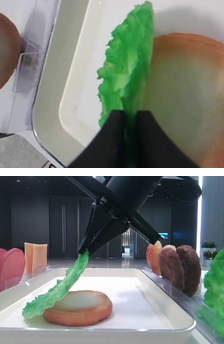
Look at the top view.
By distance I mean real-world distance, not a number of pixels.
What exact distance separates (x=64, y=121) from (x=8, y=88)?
88 millimetres

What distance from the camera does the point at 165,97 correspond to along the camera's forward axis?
0.183m

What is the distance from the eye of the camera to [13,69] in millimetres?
290

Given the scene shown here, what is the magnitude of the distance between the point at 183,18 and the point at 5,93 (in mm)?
226

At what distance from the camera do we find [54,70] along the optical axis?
0.250 metres

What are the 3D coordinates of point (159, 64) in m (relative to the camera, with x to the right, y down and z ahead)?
(0.032, -0.013, 0.183)

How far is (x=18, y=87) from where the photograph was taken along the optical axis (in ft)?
0.997

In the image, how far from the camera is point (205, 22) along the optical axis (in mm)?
180

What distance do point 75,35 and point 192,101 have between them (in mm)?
122

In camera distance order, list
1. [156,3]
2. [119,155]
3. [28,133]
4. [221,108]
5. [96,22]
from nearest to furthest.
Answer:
[119,155] < [221,108] < [156,3] < [96,22] < [28,133]

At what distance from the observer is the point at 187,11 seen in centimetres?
18.7

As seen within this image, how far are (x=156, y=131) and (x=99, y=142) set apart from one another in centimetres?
2.1

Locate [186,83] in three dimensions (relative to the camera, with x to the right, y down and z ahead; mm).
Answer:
(48, 0, 174)

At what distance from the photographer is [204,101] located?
169mm

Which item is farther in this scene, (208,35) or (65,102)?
(65,102)

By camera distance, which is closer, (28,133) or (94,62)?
(94,62)

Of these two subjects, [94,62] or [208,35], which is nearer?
[208,35]

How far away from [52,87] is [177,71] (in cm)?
12.8

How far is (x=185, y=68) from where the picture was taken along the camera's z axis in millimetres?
173

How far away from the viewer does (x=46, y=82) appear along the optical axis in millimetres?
252

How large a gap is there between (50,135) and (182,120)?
137mm

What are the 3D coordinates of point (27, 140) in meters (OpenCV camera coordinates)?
(-0.092, 0.061, 0.313)

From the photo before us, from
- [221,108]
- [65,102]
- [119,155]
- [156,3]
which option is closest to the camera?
[119,155]
